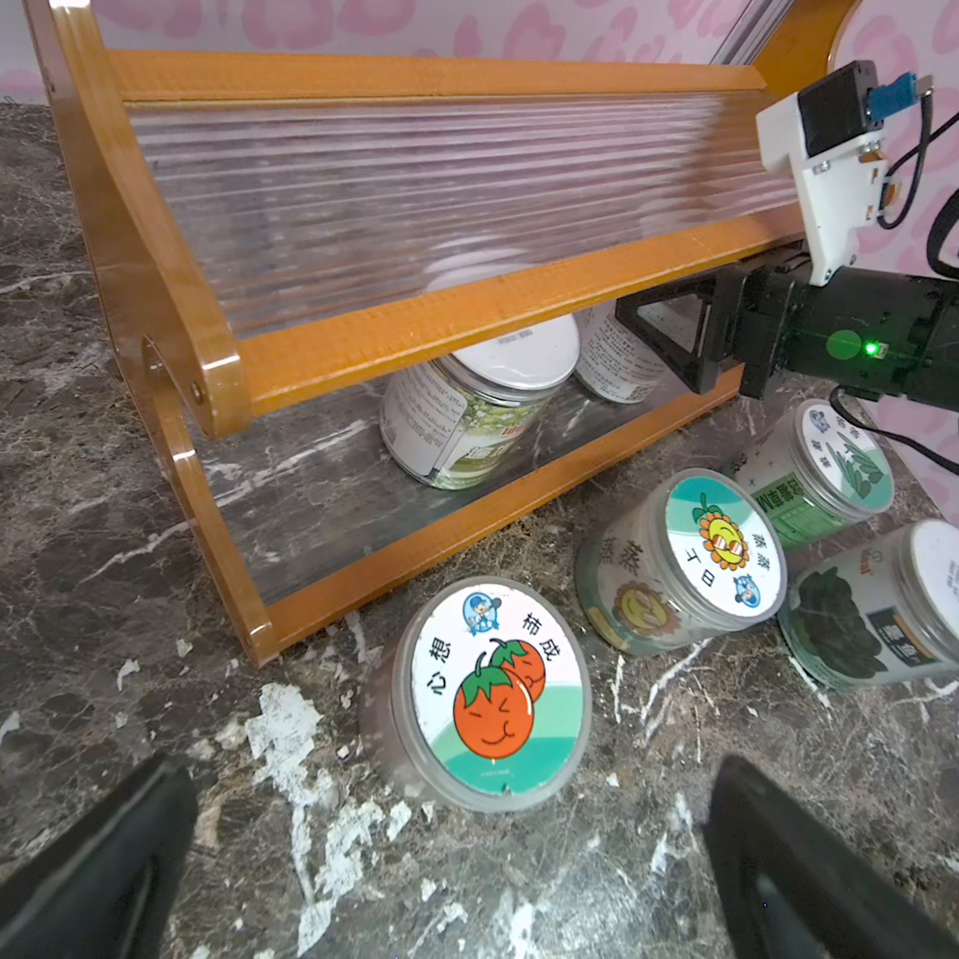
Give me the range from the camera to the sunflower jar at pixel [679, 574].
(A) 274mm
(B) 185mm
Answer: A
